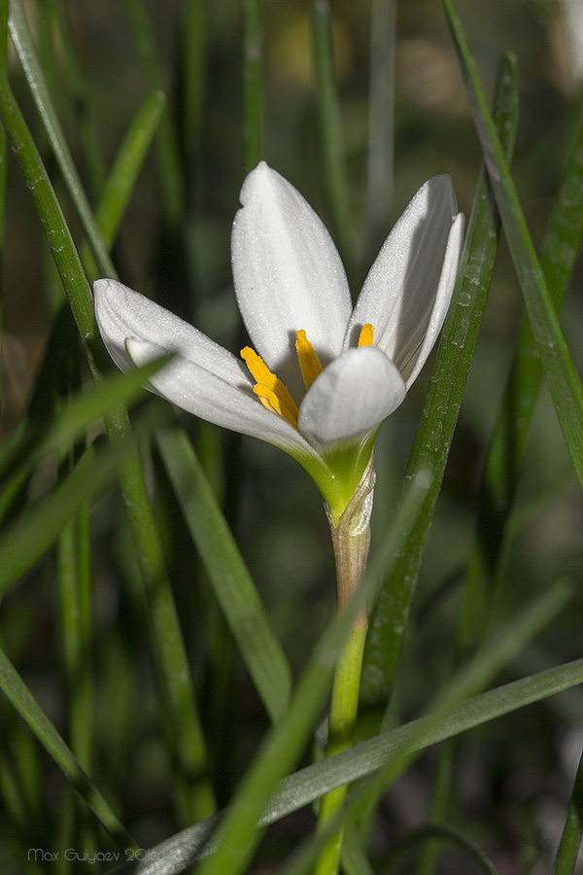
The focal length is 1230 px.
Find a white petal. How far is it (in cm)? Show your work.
Pixel: (286, 274)
Endpoints: (262, 161), (299, 383)
Span in the image = √((299 − 262)² + (383 − 161)²) = 225 px
Physical span ≈ 3.4 cm
Distance from the camera = focal length × physical span ÷ span in the image = 1230 × 3.4 ÷ 225 = 18.6 cm
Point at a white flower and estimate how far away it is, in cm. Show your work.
Pixel: (304, 328)
Endpoints: (150, 386), (456, 269)
Span in the image = √((456 − 150)² + (386 − 269)²) = 328 px
Physical span ≈ 4.6 cm
Distance from the camera = focal length × physical span ÷ span in the image = 1230 × 4.6 ÷ 328 = 17.2 cm
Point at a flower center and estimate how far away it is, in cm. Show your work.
Pixel: (275, 385)
Endpoints: (257, 395), (371, 325)
Span in the image = √((371 − 257)² + (395 − 325)²) = 134 px
Physical span ≈ 1.9 cm
Distance from the camera = focal length × physical span ÷ span in the image = 1230 × 1.9 ÷ 134 = 17.4 cm
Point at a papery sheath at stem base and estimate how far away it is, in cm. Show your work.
Pixel: (354, 542)
Endpoints: (356, 623), (371, 454)
Span in the image = √((371 − 356)² + (623 − 454)²) = 170 px
Physical span ≈ 2.3 cm
Distance from the camera = focal length × physical span ÷ span in the image = 1230 × 2.3 ÷ 170 = 16.6 cm
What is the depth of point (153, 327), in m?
0.168
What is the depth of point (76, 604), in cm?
19.5
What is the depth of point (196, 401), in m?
0.152
